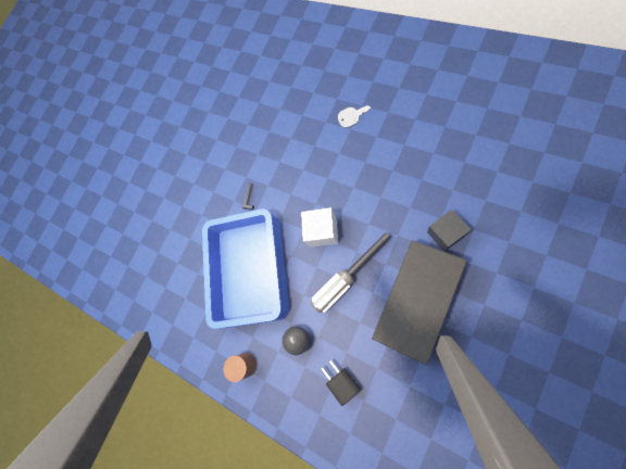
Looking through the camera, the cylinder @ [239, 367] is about 379 millimeters away.
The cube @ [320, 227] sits 390 millimeters from the camera.
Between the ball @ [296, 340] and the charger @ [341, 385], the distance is 70 millimeters.
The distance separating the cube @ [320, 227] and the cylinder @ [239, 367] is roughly 190 millimeters.
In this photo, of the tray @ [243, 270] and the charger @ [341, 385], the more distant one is the tray.
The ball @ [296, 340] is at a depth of 369 millimeters.
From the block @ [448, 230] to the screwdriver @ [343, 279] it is 129 millimeters.
